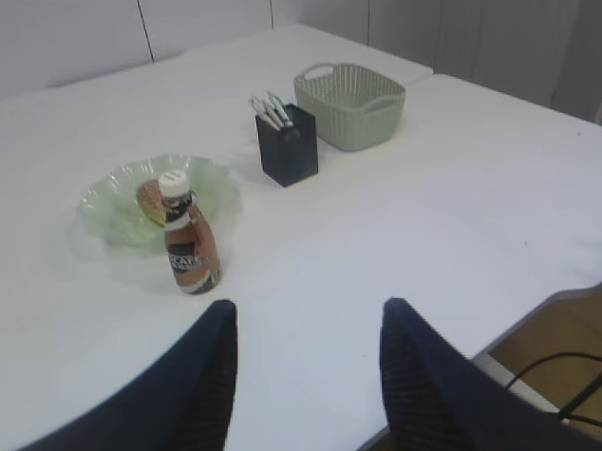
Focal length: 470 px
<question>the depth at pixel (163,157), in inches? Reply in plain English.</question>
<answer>The camera sees pixel (163,157) at a depth of 30.0 in.</answer>
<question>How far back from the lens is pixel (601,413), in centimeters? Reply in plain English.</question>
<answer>Looking through the camera, pixel (601,413) is about 120.4 cm away.</answer>
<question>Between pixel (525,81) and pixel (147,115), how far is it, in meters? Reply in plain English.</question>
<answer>A straight line from pixel (147,115) to pixel (525,81) would be 1.629 m long.</answer>
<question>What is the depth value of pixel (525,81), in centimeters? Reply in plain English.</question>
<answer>The depth of pixel (525,81) is 196.0 cm.</answer>
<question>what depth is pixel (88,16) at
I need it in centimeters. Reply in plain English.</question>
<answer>In this image, the depth of pixel (88,16) is roughly 115.7 cm.</answer>
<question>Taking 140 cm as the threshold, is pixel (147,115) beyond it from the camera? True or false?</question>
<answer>false</answer>
